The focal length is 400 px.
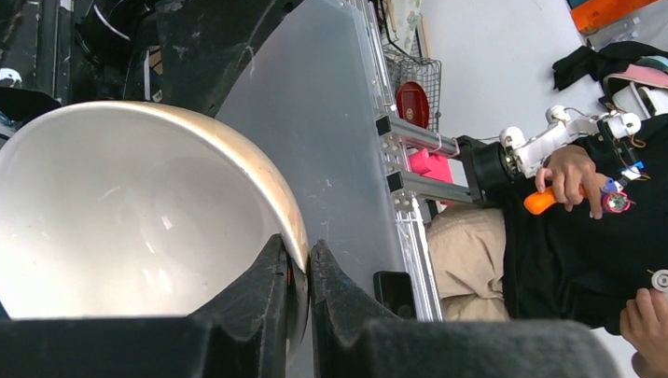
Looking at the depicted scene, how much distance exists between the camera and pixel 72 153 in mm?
130

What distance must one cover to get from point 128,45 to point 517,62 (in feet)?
6.930

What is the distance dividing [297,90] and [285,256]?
52.2 centimetres

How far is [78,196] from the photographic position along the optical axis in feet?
0.463

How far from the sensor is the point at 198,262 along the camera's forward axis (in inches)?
6.40

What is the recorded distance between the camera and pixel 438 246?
82.3 cm

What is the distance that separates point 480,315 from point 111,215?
88.9 centimetres

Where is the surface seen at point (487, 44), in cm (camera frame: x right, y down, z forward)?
(80.9, -76.7, 219.3)

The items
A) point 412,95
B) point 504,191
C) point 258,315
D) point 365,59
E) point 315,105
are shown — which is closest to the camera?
point 258,315

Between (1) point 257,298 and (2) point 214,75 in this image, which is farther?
(2) point 214,75

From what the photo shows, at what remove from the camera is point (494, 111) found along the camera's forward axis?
2.123 meters

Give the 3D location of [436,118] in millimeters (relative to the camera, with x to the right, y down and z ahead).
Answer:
(563, -395, 2290)

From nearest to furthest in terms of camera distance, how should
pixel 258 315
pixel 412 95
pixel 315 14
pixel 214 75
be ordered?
1. pixel 258 315
2. pixel 214 75
3. pixel 315 14
4. pixel 412 95

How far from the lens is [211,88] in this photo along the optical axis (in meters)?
0.175

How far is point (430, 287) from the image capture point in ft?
2.312

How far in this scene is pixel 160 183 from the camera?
151mm

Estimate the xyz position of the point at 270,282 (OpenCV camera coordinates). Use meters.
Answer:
(-0.015, 0.022, 0.093)

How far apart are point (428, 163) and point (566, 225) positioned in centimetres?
36.7

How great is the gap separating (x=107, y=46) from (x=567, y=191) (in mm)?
732

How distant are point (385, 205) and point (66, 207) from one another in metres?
0.575

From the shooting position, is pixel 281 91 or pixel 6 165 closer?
pixel 6 165

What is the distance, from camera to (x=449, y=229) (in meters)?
0.857

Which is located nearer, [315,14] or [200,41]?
[200,41]
